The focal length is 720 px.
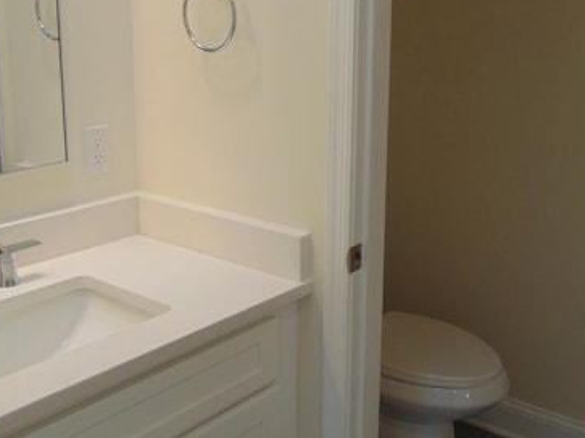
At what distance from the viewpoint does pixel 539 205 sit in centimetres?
221

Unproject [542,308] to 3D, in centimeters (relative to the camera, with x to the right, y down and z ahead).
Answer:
(79, 28, 228)

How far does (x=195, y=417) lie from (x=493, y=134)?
4.50ft

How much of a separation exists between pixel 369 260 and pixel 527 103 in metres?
1.00

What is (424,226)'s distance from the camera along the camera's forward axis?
2.48 meters

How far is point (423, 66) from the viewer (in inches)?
92.4

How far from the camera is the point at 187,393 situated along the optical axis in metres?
1.29

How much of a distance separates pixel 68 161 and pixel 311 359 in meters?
0.70

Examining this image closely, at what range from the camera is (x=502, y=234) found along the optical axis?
2.31 m

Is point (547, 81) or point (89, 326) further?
point (547, 81)

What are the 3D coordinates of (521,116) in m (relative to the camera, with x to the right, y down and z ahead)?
(0.71, -0.31, 2.18)

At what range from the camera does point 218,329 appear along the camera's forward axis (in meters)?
1.30

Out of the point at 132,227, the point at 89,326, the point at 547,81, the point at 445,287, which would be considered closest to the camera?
the point at 89,326

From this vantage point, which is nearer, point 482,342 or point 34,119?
point 34,119

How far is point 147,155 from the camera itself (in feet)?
5.77

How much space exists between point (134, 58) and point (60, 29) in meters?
0.18

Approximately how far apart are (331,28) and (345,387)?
711 mm

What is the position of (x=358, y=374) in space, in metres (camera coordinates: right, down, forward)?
(0.14, 0.31, 1.50)

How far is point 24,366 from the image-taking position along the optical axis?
1432 mm

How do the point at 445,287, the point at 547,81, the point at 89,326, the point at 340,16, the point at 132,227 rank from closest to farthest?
the point at 340,16 → the point at 89,326 → the point at 132,227 → the point at 547,81 → the point at 445,287

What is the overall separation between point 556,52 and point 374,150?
3.25ft

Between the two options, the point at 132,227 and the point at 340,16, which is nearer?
the point at 340,16

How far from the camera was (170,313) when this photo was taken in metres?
1.33
